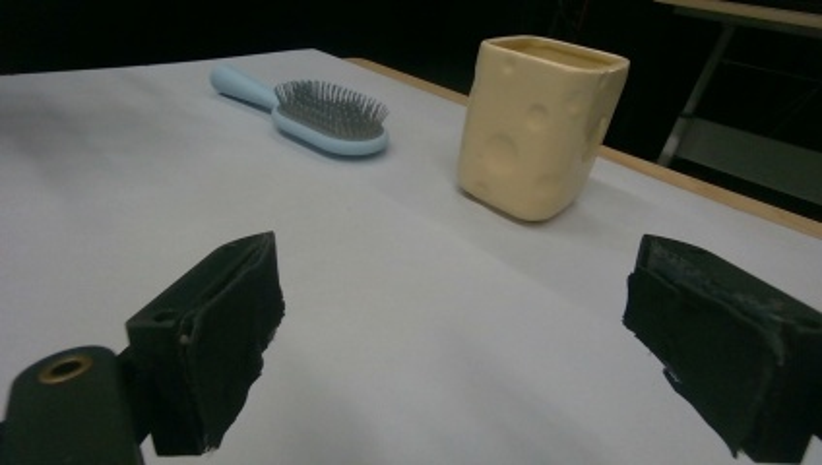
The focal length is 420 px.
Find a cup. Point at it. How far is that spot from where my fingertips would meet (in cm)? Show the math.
Where the fingertips would meet: pixel (443, 256), depth: about 11.2 cm
Cup: pixel (549, 82), depth: about 24.8 cm
Ahead = object depth - fingertip depth = 24.8 - 11.2 = 13.6 cm
Right of the fingertips: about 7.3 cm
Down from the fingertips: about -9.5 cm
Total distance = sqrt(ahead^2 + right^2 + down^2) = sqrt(13.6^2 + 7.3^2 + (-9.5)^2) = 18.1 cm
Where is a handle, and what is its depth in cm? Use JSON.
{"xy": [231, 82], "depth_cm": 43.3}
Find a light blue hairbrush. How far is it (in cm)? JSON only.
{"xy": [324, 113], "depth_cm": 36.8}
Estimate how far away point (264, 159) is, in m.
0.344
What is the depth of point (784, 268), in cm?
29.6
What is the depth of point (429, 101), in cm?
52.0
